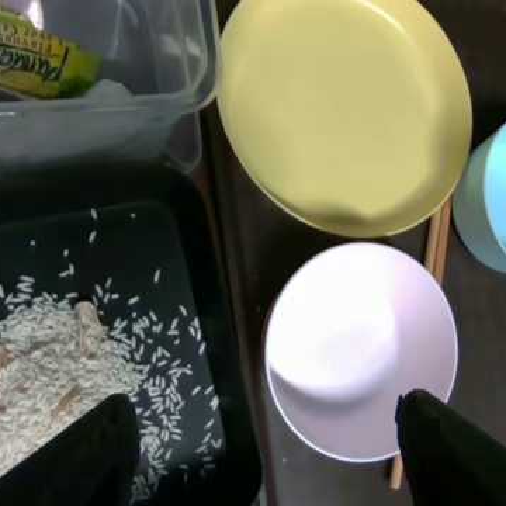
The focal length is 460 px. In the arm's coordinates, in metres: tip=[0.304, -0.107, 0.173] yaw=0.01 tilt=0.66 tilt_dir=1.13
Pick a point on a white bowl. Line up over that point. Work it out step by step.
White bowl: at (361, 331)
Where the gripper would land: (160, 348)
Gap right in the image ≈ 0.130 m
Gap up in the image ≈ 0.011 m
Image right, in the arm's axes = (cos(yaw), sin(yaw)) = (cos(0.01), sin(0.01)) = (1.000, 0.010)
Image up, in the arm's axes = (-sin(yaw), cos(yaw)) = (-0.010, 1.000)
Move = gap right × image right + gap up × image up = 0.130 × (1.000, 0.010) + 0.011 × (-0.010, 1.000) = (0.130, 0.012) m
Target = tip + move = (0.304, -0.107) + (0.130, 0.012) = (0.434, -0.095) m
Length of the move = √(0.130² + 0.012²) = 0.131 m
Lined up before moving (within 0.02 m)? 0.131 ≥ 0.02, so no
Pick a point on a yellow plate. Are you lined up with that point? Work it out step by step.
Yellow plate: at (346, 110)
Where the gripper would land: (160, 348)
Gap right in the image ≈ 0.119 m
Gap up in the image ≈ 0.162 m
Image right, in the arm's axes = (cos(yaw), sin(yaw)) = (cos(0.01), sin(0.01)) = (1.000, 0.010)
Image up, in the arm's axes = (-sin(yaw), cos(yaw)) = (-0.010, 1.000)
Move = gap right × image right + gap up × image up = 0.119 × (1.000, 0.010) + 0.162 × (-0.010, 1.000) = (0.117, 0.163) m
Target = tip + move = (0.304, -0.107) + (0.117, 0.163) = (0.421, 0.056) m
Length of the move = √(0.117² + 0.163²) = 0.201 m
Lined up (within 0.02 m)? 0.201 ≥ 0.02, so no
